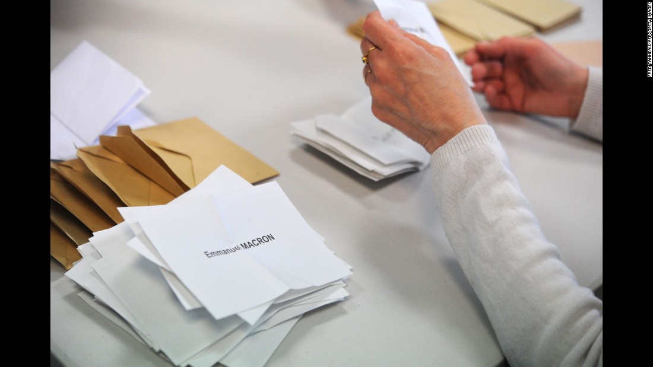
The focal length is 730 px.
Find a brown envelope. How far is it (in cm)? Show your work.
Position in the image: (201, 151)
Edges: (133, 131), (276, 175)
Size in the image = √((276 - 133)² + (175 - 131)²) = 150 px
Real size ≈ 14.2 cm
Distance from the camera = focal length · real size / size in the image = 730 · 14.2 / 150 = 69.1 cm
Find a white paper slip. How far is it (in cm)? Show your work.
Position in the image: (208, 257)
Edges: (148, 207), (263, 303)
Size in the image = √((263 - 148)² + (303 - 207)²) = 150 px
Real size ≈ 11.0 cm
Distance from the camera = focal length · real size / size in the image = 730 · 11.0 / 150 = 53.5 cm
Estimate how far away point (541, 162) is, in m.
0.77
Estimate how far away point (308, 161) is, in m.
0.73
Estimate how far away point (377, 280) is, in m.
0.59
